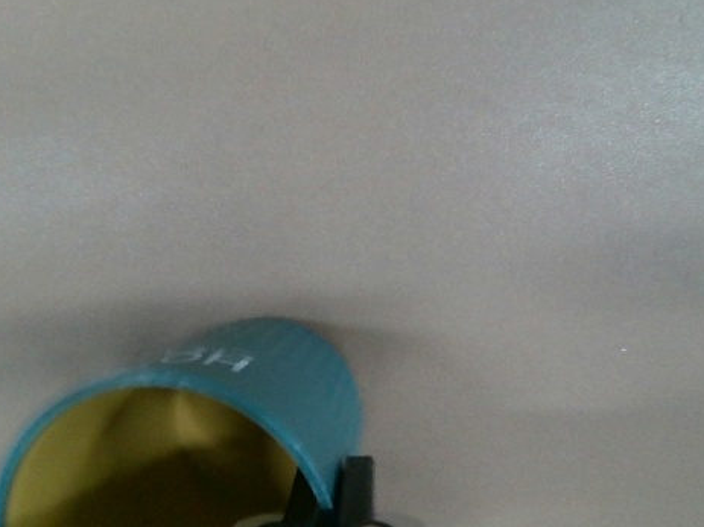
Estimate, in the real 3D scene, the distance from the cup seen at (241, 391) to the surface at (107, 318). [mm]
120
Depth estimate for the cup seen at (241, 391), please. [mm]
135
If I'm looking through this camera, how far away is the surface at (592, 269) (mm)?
212
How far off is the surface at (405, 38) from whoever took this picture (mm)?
213
